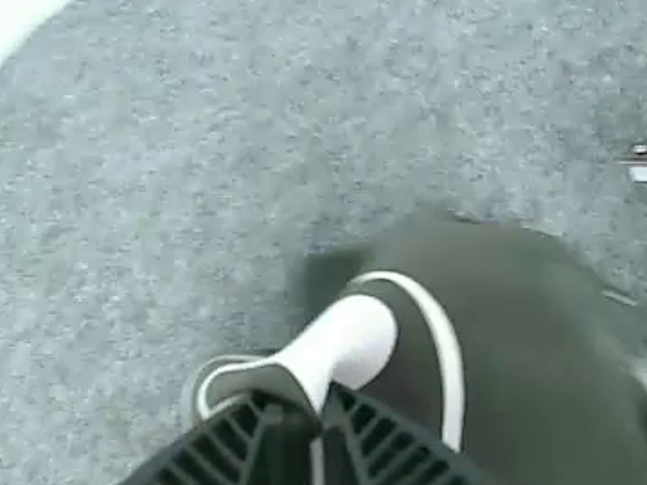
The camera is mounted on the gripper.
[INFO] deeper of the surface at 212,187 and the surface at 230,442: the surface at 212,187
[INFO] the surface at 85,54 farther than the surface at 514,151 by: 6.8 cm
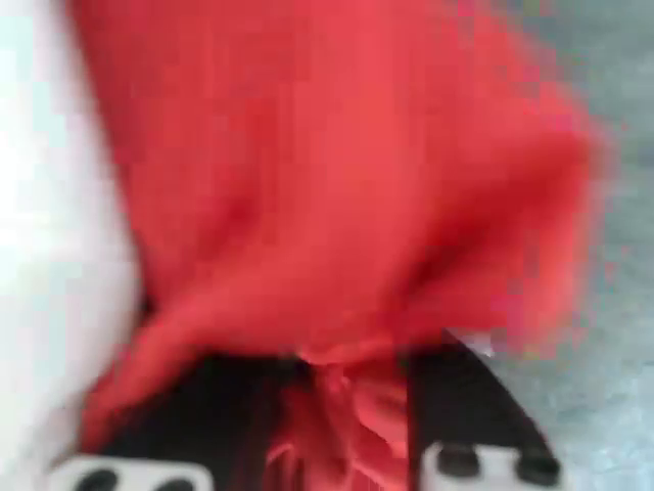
[INFO] deeper of the surface at 594,280 and the surface at 561,85: the surface at 594,280
[INFO] the surface at 567,428 farther than the surface at 626,159 by: 7.1 cm
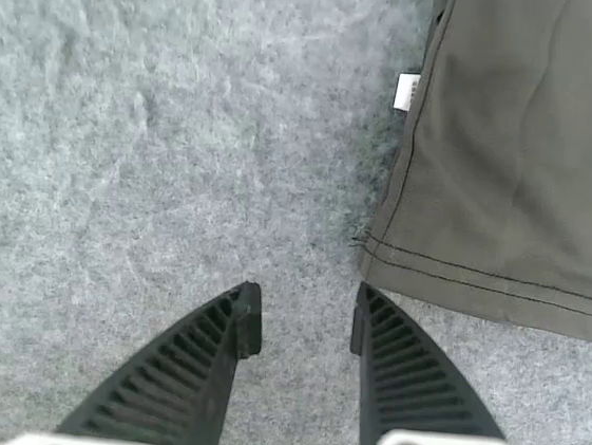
[INFO] deeper of the surface at 304,419 and the surface at 450,372: the surface at 304,419
